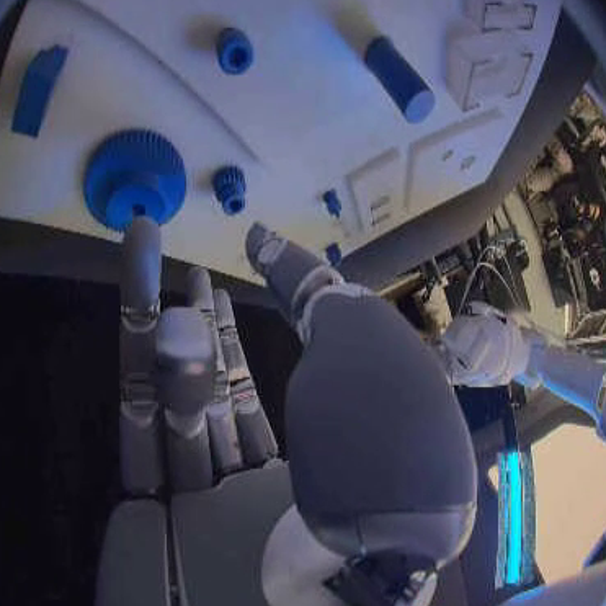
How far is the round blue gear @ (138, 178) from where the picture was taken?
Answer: 3.6 in
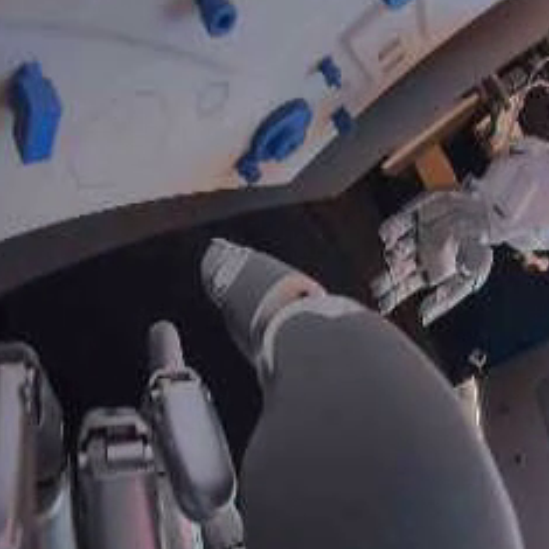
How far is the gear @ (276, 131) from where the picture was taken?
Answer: 10.7 in
